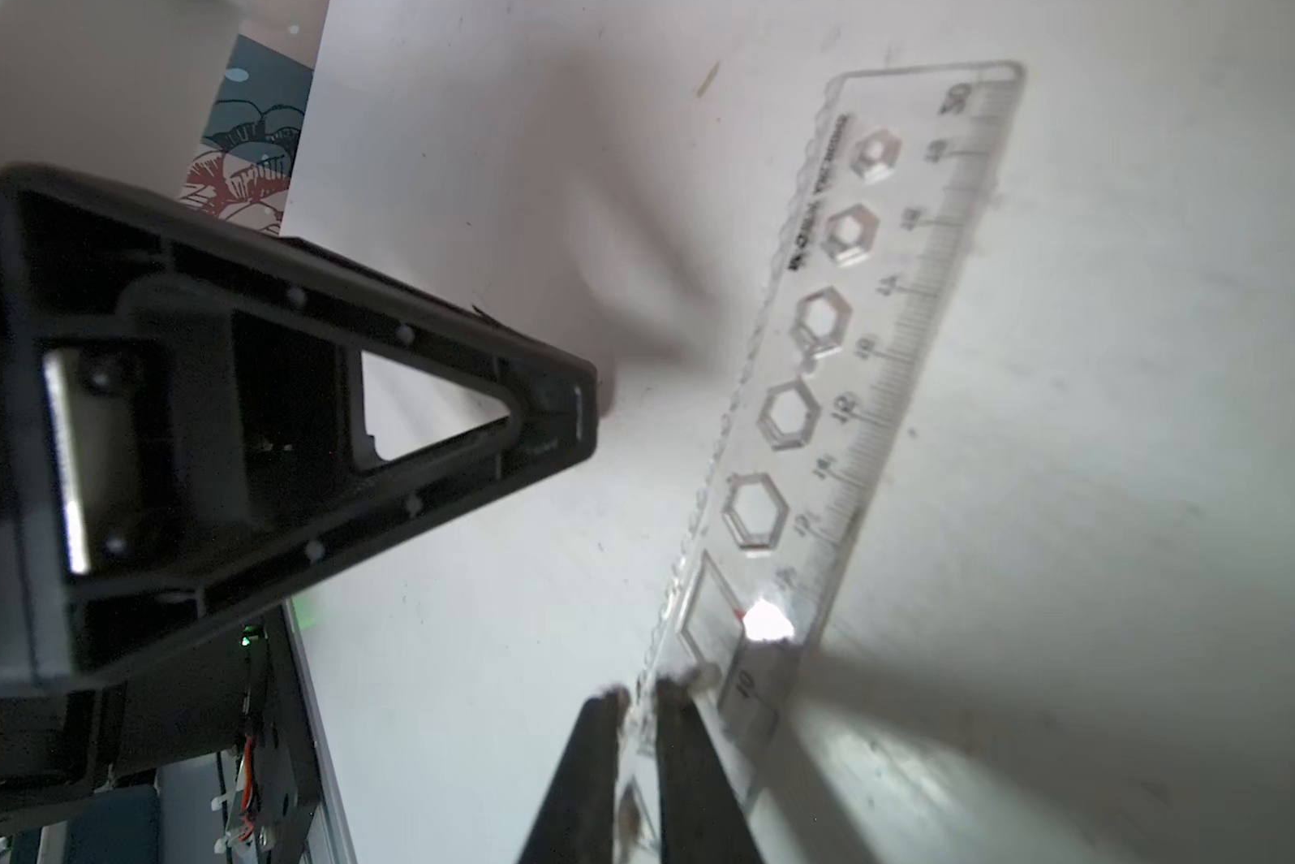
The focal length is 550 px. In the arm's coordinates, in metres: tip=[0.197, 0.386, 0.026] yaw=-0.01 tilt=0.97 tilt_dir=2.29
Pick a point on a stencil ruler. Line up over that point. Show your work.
Stencil ruler: at (845, 334)
Going straight down, the gripper lands at: (689, 704)
Error right in the picture ≈ 0.036 m
Error up in the picture ≈ 0.060 m
Picture right, in the arm's axes = (cos(yaw), sin(yaw)) = (cos(-0.01), sin(-0.01)) = (1.000, -0.010)
Picture up, in the arm's axes = (-sin(yaw), cos(yaw)) = (0.010, 1.000)
Move = error right × picture right + error up × picture up = 0.036 × (1.000, -0.010) + 0.060 × (0.010, 1.000) = (0.037, 0.060) m
New position = tip + move = (0.197, 0.386) + (0.037, 0.060) = (0.234, 0.446) m
Distance to move = √(0.037² + 0.060²) = 0.070 m
Lined up to begin with (within 0.02 m)? 0.070 ≥ 0.02, so no
